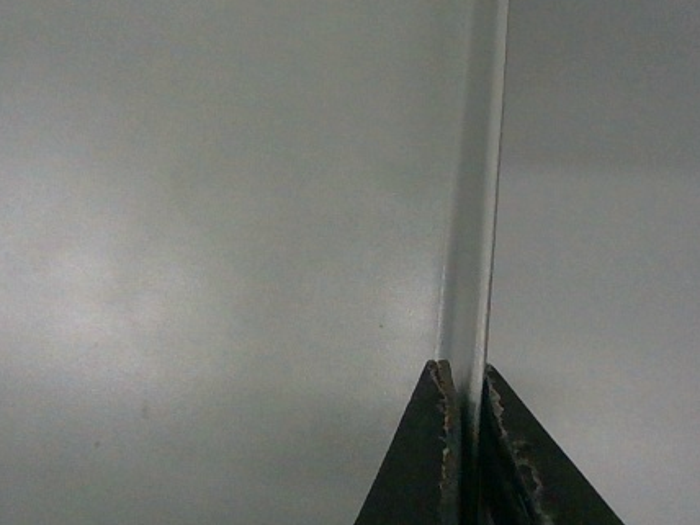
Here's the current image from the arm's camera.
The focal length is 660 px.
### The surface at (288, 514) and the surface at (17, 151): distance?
About 10 cm.

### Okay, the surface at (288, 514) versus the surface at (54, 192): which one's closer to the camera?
The surface at (288, 514).

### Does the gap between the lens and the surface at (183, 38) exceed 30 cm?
No.

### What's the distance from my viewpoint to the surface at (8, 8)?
About 17 cm.

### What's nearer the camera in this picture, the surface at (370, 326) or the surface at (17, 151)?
The surface at (370, 326).

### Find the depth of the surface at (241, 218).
About 13 cm.

